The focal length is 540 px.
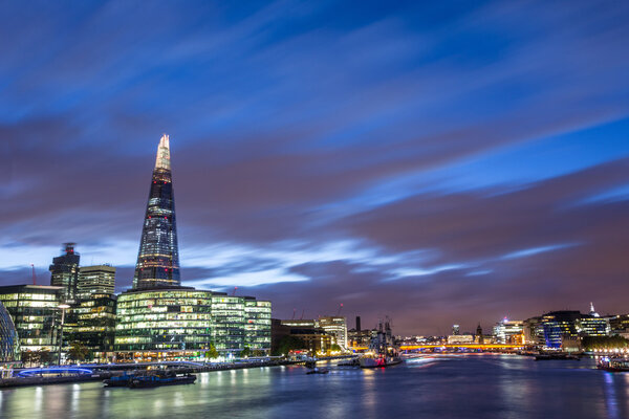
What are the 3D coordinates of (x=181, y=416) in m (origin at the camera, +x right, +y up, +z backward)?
(-18.94, -29.56, -76.75)

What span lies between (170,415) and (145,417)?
3.65m

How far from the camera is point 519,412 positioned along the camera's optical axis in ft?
260

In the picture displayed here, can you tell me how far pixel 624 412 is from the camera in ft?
249

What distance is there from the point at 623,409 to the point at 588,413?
717cm

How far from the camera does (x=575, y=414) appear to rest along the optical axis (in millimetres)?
75500

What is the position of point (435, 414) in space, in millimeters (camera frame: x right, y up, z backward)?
(17542, -29693, -77875)

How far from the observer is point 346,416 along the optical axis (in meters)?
77.1

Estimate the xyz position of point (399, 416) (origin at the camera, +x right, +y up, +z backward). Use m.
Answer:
(12.15, -29.44, -76.44)

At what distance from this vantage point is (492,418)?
2913 inches

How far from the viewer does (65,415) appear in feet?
254

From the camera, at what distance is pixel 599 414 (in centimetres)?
7469

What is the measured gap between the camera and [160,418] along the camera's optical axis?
74.5m

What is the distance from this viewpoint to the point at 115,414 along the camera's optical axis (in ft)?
260

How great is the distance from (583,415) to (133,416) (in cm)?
6326
